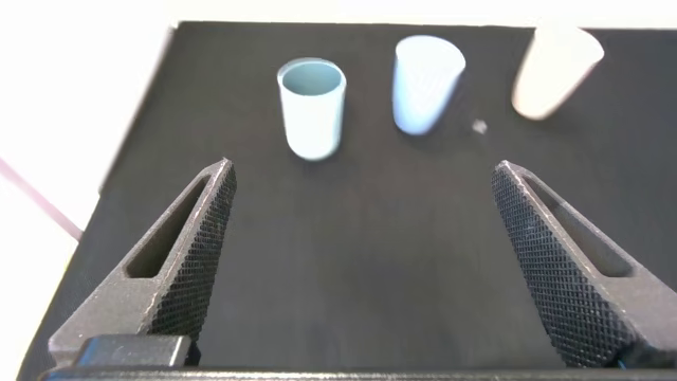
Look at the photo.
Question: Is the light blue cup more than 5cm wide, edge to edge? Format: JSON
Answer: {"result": true}

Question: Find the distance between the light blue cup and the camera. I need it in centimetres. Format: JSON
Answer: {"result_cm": 42.3}

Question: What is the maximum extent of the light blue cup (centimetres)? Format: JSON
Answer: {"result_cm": 11.8}

